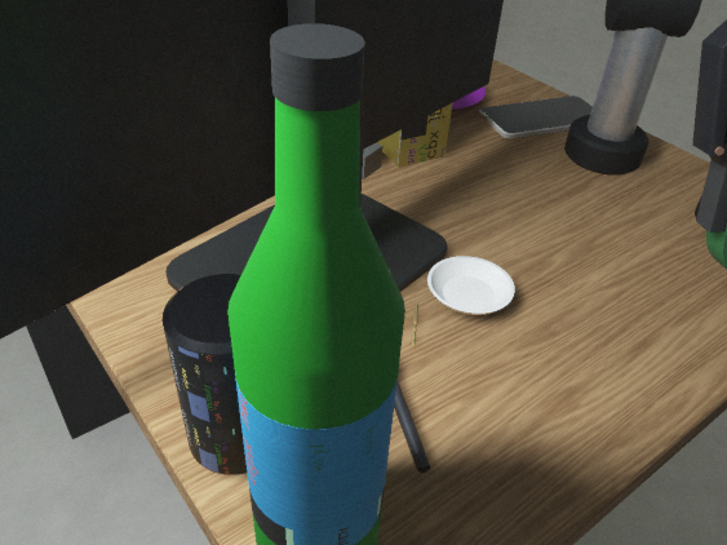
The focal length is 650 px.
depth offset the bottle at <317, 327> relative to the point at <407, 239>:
-14.5 inches
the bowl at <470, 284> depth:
22.8 inches
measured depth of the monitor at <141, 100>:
15.0 inches
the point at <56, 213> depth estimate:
14.7 inches
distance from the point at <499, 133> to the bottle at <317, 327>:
24.6 inches
